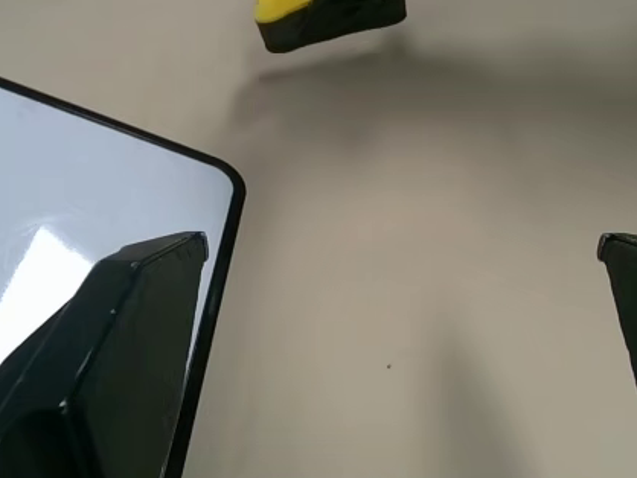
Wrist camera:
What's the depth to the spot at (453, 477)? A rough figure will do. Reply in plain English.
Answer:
Depth: 0.16 meters.
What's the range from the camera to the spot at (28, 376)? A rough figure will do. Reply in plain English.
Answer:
The camera is 0.06 meters from the spot at (28, 376).
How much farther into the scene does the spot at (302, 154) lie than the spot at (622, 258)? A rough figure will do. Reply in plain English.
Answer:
Around 0.17 meters, I think.
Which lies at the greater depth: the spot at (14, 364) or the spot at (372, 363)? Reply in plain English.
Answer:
the spot at (372, 363)
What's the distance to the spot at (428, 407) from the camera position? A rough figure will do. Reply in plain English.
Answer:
That's 0.18 meters.
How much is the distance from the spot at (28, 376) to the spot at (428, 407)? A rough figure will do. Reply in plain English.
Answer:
It comes to 0.14 meters.
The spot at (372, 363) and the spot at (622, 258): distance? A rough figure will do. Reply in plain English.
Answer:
About 0.11 meters.
